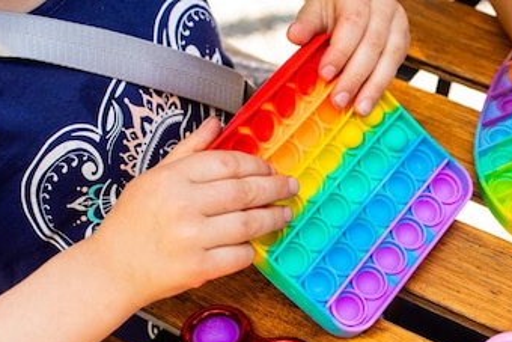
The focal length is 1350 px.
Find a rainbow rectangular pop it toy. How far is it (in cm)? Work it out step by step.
Location: (347, 195)
Edges: (295, 53), (386, 306)
Span in pixels = √((386 - 295)² + (306 - 53)²) = 269 px
Physical span ≈ 13.0 cm
Depth = focal length · physical span / span in pixels = 1350 · 13.0 / 269 = 65.2 cm
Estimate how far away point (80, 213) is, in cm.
70.4
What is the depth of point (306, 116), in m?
0.649
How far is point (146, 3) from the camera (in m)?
0.722
